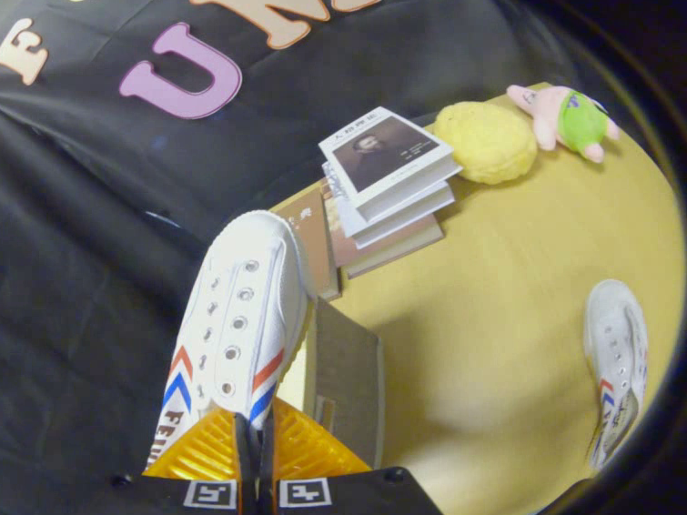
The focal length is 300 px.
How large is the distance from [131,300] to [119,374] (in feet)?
0.830

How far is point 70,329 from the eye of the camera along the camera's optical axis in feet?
1.661

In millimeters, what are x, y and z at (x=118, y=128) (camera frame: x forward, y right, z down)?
(639, -632, -486)

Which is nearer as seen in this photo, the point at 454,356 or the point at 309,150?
the point at 454,356

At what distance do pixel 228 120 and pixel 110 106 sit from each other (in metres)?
0.383

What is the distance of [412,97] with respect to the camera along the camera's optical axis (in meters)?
0.660

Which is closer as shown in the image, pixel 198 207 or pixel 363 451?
pixel 363 451

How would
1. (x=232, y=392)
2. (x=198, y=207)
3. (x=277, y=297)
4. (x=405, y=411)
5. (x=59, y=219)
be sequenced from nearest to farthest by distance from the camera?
(x=232, y=392) → (x=277, y=297) → (x=405, y=411) → (x=59, y=219) → (x=198, y=207)

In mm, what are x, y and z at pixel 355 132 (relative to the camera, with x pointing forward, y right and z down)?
(540, 39, -278)

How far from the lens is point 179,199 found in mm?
874

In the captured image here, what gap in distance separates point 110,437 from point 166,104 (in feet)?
3.514

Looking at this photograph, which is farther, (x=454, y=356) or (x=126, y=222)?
(x=126, y=222)

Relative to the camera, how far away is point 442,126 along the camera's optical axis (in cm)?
43.6

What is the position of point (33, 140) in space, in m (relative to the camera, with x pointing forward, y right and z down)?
(0.501, -0.954, -0.514)

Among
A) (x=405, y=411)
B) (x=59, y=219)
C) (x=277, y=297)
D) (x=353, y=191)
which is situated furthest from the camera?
(x=59, y=219)

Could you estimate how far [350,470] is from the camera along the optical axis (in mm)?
73

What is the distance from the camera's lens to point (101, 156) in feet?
2.260

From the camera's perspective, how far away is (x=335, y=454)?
83 millimetres

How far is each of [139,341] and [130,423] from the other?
27.8cm

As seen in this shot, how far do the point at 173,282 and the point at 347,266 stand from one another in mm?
628

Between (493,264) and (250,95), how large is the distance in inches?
27.58

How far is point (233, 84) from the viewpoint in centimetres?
61.3

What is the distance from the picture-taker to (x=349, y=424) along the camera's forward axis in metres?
0.230
